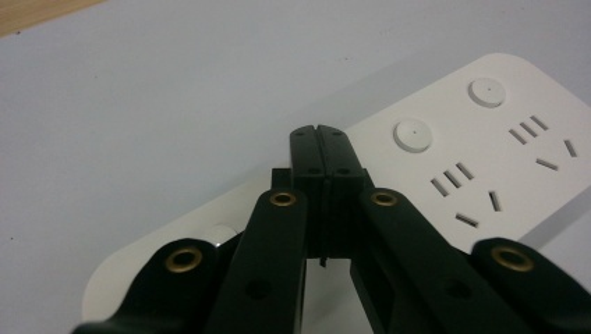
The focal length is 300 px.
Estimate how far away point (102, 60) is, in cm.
18.4
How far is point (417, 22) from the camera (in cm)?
19.9
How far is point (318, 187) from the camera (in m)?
0.08
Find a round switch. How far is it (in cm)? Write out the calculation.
Location: (413, 137)
Endpoints: (395, 136), (431, 136)
Apparent size = 431 - 395 = 36 px
Real size: about 1.5 cm
Distance from the camera = focal length * real size / apparent size = 300 * 1.5 / 36 = 12.5 cm
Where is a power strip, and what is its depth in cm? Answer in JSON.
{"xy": [477, 146], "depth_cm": 12.1}
